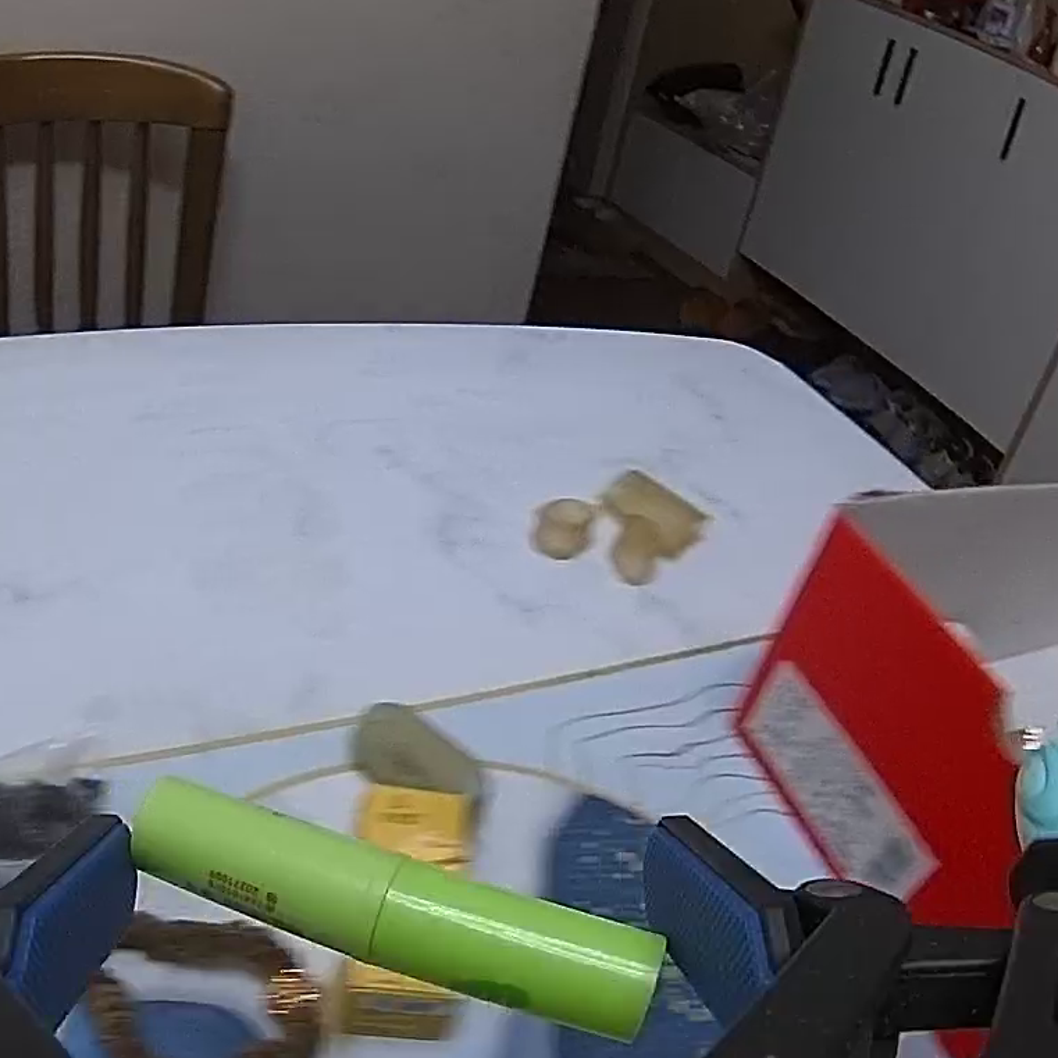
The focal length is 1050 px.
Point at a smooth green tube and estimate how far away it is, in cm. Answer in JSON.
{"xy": [388, 909], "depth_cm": 13.6}
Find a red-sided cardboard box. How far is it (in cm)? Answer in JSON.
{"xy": [914, 715], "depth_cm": 30.7}
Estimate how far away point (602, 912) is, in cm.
32.6
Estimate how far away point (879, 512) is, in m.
0.346
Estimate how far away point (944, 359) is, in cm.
208.1
